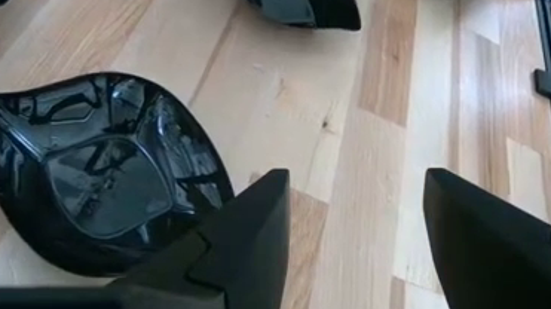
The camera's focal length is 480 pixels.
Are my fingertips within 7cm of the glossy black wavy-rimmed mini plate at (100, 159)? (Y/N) N
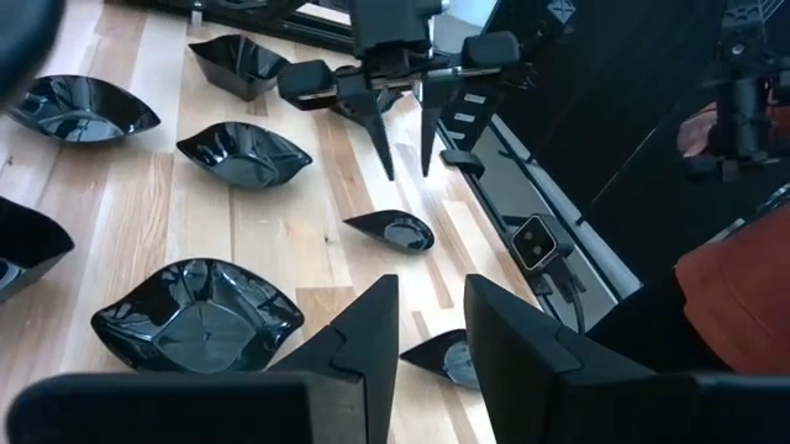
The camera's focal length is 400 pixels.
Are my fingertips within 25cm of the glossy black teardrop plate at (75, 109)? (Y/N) N
